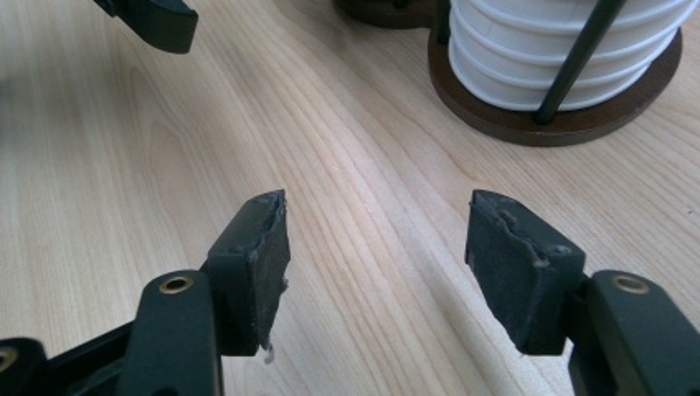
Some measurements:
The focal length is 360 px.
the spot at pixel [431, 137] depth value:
175 mm
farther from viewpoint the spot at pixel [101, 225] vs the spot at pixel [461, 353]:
The spot at pixel [101, 225]
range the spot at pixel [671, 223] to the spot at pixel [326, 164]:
146 mm
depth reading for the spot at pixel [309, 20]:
226 mm
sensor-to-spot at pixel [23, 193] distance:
228 mm
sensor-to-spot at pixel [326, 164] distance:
183 mm
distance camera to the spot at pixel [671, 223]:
137 mm
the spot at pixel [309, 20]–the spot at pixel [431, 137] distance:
117 mm
